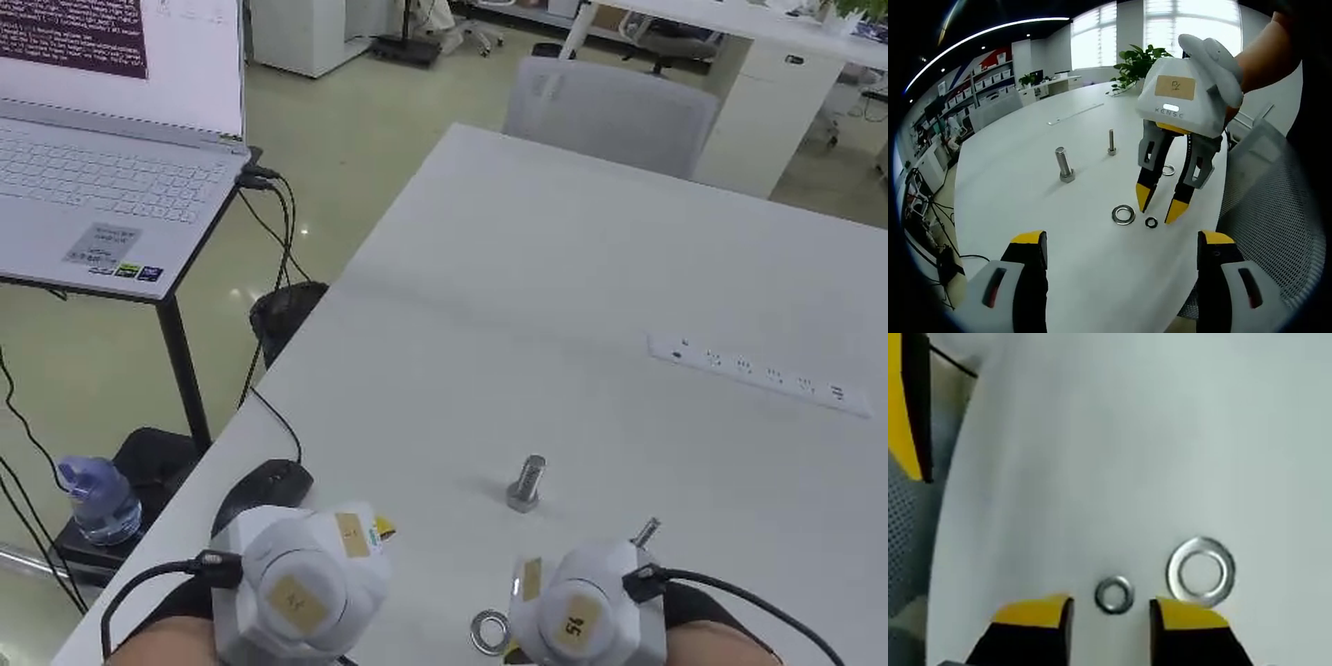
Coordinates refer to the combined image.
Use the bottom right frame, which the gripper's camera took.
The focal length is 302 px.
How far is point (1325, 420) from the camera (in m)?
0.17
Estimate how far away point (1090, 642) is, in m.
0.13
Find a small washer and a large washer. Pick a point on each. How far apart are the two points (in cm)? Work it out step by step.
Small washer: pixel (1116, 595), depth ~ 13.7 cm
Large washer: pixel (1201, 568), depth ~ 13.9 cm
Difference in the image plane ~ 4.4 cm
Depth difference = 13.9 - 13.7 = 0.2 cm
Distance = sqrt(difference in the image plane**2 + depth difference**2) = sqrt(4.4**2 + 0.2**2) = 4.4 cm
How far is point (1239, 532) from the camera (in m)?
0.14
